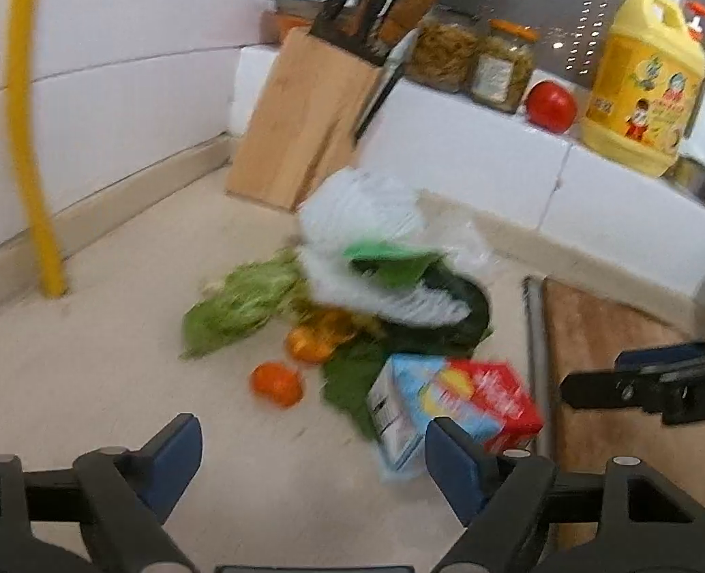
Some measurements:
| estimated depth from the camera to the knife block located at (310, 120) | 54.0 centimeters |
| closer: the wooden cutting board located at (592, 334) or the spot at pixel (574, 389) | The spot at pixel (574, 389) |
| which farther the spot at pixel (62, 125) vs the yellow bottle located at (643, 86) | The yellow bottle located at (643, 86) |
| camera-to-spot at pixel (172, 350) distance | 35.7 centimeters |
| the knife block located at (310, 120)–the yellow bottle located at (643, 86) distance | 40.3 centimeters |
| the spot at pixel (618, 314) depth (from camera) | 54.0 centimeters |
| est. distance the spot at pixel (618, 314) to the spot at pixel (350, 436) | 38.3 centimeters |
